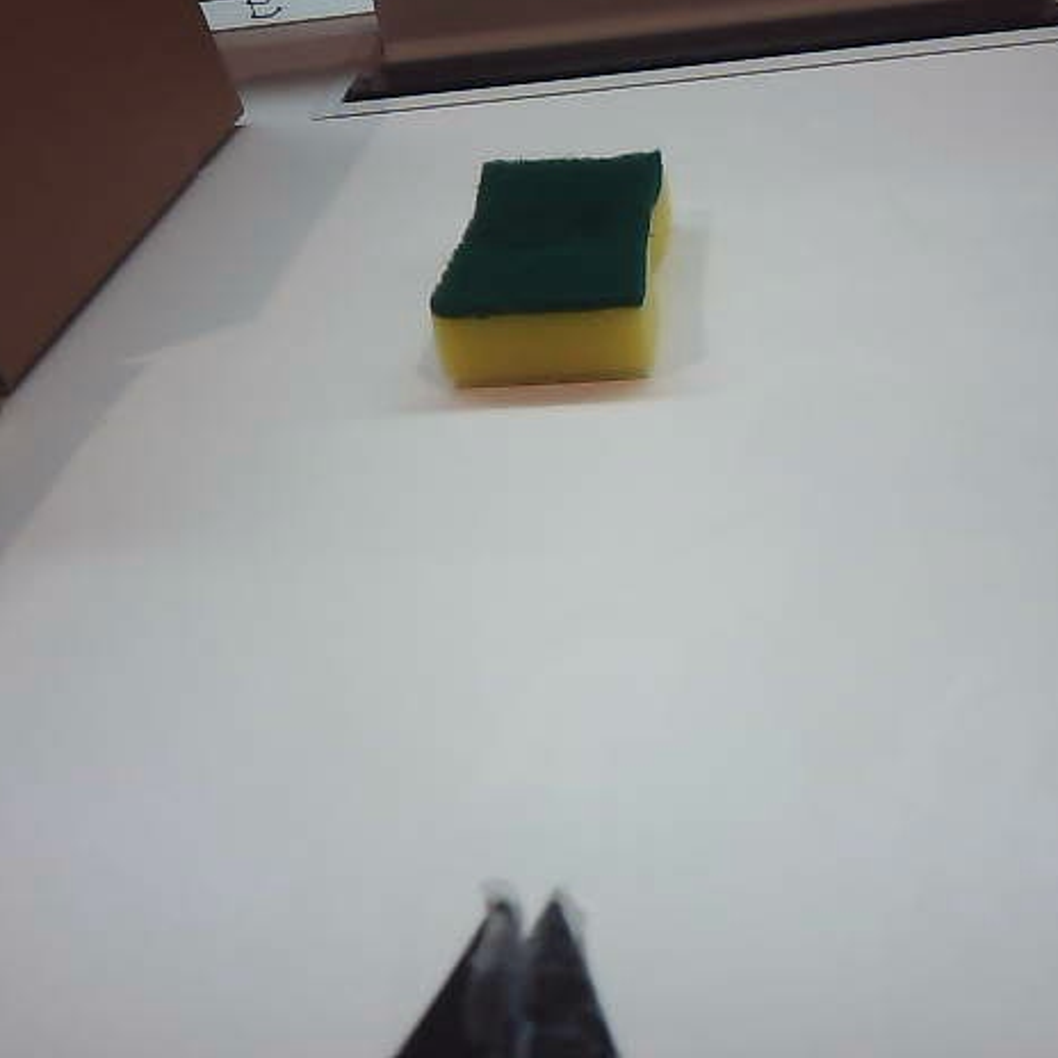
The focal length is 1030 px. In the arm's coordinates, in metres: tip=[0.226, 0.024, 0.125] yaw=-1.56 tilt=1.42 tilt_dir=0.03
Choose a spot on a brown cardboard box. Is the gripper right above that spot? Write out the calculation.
Brown cardboard box: at (37, 149)
Spot straight below the gripper: below the image
Error right in the image ≈ -0.227 m
Error up in the image ≈ 0.333 m
Image right, in the arm's axes = (cos(yaw), sin(yaw)) = (cos(-1.56), sin(-1.56)) = (0.011, -1.000)
Image up, in the arm's axes = (-sin(yaw), cos(yaw)) = (1.000, 0.011)
Move = error right × image right + error up × image up = -0.227 × (0.011, -1.000) + 0.333 × (1.000, 0.011) = (0.331, 0.231) m
New position = tip + move = (0.226, 0.024) + (0.331, 0.231) = (0.557, 0.255) m
Length of the move = √(0.331² + 0.231²) = 0.404 m
Lined up (within 0.02 m)? 0.404 ≥ 0.02, so no
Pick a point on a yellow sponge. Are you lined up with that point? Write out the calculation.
Yellow sponge: at (552, 272)
Spot straight below the gripper: below the image
Error right in the image ≈ -0.030 m
Error up in the image ≈ 0.258 m
Image right, in the arm's axes = (cos(yaw), sin(yaw)) = (cos(-1.56), sin(-1.56)) = (0.011, -1.000)
Image up, in the arm's axes = (-sin(yaw), cos(yaw)) = (1.000, 0.011)
Move = error right × image right + error up × image up = -0.030 × (0.011, -1.000) + 0.258 × (1.000, 0.011) = (0.258, 0.033) m
New position = tip + move = (0.226, 0.024) + (0.258, 0.033) = (0.484, 0.057) m
Length of the move = √(0.258² + 0.033²) = 0.260 m
Lined up (within 0.02 m)? 0.260 ≥ 0.02, so no
